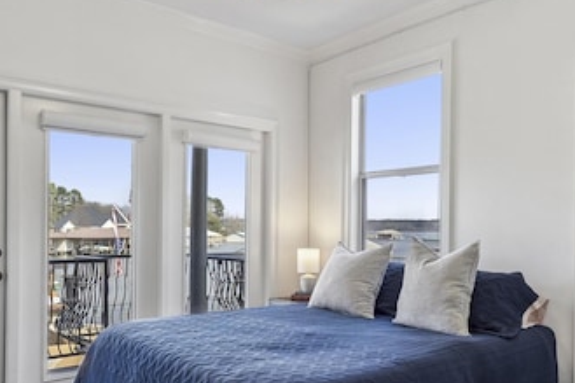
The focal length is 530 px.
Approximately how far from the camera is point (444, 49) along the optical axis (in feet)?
11.7

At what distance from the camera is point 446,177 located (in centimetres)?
351

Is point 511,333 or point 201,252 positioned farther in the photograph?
point 201,252

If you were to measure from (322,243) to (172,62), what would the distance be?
1852mm

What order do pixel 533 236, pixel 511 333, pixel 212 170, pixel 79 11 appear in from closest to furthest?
pixel 511 333, pixel 533 236, pixel 79 11, pixel 212 170

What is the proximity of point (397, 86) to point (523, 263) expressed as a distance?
169cm

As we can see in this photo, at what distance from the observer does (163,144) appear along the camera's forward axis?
152 inches

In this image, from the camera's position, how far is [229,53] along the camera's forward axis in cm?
427

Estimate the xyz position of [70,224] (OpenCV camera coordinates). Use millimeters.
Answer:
(-1397, 228, 3530)

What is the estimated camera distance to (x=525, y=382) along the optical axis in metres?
2.49

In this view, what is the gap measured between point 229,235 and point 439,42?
6.95ft

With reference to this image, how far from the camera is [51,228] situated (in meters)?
3.45

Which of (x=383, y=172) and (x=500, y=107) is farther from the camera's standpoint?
(x=383, y=172)

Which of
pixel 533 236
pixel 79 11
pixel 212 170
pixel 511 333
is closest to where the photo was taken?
pixel 511 333

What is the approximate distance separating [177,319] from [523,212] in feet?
6.80

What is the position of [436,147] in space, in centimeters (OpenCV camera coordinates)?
(108, -31, 379)

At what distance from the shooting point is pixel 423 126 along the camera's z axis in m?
3.88

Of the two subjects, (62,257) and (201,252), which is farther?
(201,252)

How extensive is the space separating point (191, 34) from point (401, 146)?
69.4 inches

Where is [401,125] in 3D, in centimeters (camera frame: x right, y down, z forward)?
(88, -50, 407)

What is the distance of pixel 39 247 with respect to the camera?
338 cm

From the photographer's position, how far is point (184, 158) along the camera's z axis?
401cm

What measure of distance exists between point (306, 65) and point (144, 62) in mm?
1523
